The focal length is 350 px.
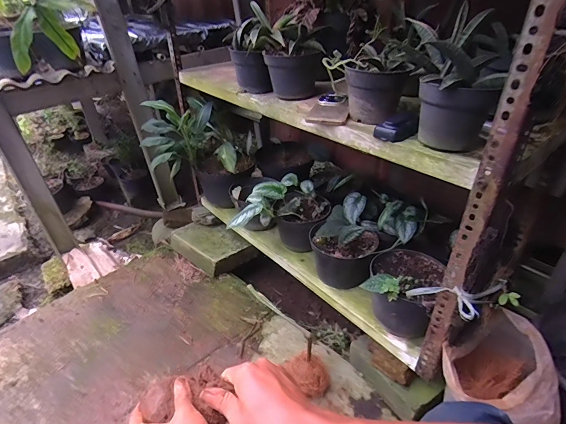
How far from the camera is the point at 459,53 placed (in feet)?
1.609

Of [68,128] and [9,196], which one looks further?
[68,128]

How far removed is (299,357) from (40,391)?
667mm

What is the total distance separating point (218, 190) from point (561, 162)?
967 mm

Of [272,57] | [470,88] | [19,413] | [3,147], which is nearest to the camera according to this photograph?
[470,88]

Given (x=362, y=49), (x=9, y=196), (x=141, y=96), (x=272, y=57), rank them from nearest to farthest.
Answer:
(x=362, y=49), (x=272, y=57), (x=141, y=96), (x=9, y=196)

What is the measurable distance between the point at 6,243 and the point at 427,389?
161.4 centimetres

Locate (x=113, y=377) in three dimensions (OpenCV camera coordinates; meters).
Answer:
(-0.444, 0.433, 0.909)

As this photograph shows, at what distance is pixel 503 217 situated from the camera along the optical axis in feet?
1.655

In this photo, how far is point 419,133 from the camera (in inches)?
22.69

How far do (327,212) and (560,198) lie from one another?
56.0 centimetres

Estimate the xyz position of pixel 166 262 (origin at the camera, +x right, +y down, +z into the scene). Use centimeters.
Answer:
(-42.5, 18.5, 127.2)

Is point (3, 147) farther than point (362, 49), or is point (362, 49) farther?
point (3, 147)

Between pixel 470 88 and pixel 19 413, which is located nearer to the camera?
pixel 470 88

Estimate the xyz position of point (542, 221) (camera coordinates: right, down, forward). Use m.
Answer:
(0.640, 0.025, 0.858)

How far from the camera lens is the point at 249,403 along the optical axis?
1.171 ft

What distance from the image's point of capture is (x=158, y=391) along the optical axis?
425 millimetres

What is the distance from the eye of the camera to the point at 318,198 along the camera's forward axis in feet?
3.542

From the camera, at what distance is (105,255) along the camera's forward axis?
133.1 centimetres

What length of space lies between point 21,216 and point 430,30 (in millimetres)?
1809

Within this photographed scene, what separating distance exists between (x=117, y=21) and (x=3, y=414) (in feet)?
3.764

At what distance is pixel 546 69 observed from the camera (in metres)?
0.364

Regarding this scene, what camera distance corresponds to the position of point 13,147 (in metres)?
1.061
